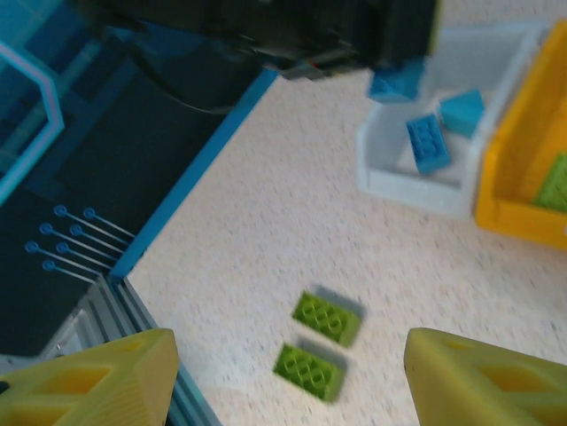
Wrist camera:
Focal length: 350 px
Operator: If you rotated this photo by 180 degrees, would the green brick at [320, 377] be the higher of the two, compared with the blue brick at [426, 137]?
Robot: Yes
Operator: When shrinking the frame from the left edge only, which survives the crop longest, the blue brick at [426, 137] or the green brick at [320, 377]?
Robot: The blue brick
Operator: Project the centers of the green brick at [320, 377] and the blue brick at [426, 137] onto the image's horizontal axis. Which end of the resulting interval, right or left, comes from the green brick at [320, 377]?
Robot: Left
